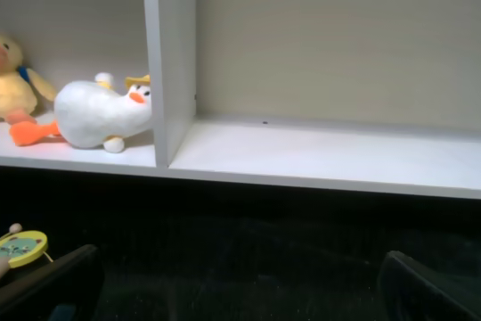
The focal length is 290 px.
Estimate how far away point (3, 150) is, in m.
0.33
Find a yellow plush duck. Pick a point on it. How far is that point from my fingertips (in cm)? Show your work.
Where the fingertips would meet: pixel (242, 253), depth ~ 9.9 cm
Yellow plush duck: pixel (6, 99), depth ~ 37.8 cm
Forward = object depth - fingertip depth = 37.8 - 9.9 = 27.9 cm
Right of the fingertips ~ -30.8 cm
Down from the fingertips ~ -11.4 cm
Straight-line distance = sqrt(forward**2 + right**2 + down**2) = sqrt(27.9**2 + (-30.8)**2 + (-11.4)**2) = 43.1 cm
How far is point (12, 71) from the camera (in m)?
0.39
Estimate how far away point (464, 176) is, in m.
0.33
